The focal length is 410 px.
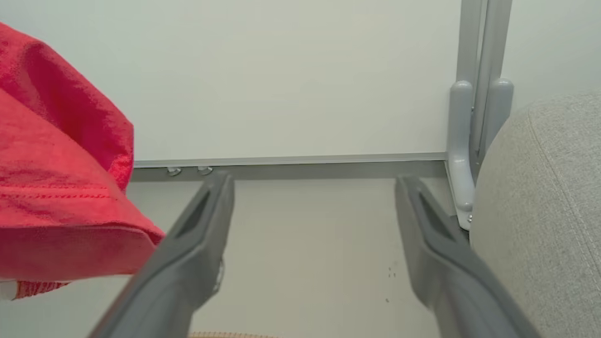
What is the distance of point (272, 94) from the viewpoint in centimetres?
81.0

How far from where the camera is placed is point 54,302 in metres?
0.77

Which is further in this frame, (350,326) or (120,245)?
(350,326)

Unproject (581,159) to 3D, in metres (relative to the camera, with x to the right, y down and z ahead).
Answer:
(0.257, -0.009, 0.369)

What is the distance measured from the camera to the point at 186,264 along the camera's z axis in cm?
8.3

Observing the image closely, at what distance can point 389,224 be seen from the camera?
79.5 cm

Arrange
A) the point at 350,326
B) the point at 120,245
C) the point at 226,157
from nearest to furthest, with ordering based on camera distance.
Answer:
the point at 120,245 < the point at 350,326 < the point at 226,157

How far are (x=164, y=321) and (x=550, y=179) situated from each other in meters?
0.40

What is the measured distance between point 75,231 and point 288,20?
608 mm

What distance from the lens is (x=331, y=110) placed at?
811mm

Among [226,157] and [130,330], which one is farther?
[226,157]

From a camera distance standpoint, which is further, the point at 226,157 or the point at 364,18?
the point at 226,157

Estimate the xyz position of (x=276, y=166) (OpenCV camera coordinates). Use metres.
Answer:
(-0.059, -0.006, 1.004)

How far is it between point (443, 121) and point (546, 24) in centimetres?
23.6

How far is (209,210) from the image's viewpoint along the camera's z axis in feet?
0.31

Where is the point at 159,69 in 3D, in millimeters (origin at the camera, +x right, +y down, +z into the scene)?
(-287, -202, 815)

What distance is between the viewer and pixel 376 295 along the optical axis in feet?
2.23

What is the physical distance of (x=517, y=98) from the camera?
73.4cm

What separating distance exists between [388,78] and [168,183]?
23.44 inches

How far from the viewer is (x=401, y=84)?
0.76 m

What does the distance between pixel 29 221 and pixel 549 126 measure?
462 millimetres

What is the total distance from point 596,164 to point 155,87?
2.505ft

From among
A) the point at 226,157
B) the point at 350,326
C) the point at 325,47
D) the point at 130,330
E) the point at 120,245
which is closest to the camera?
the point at 130,330
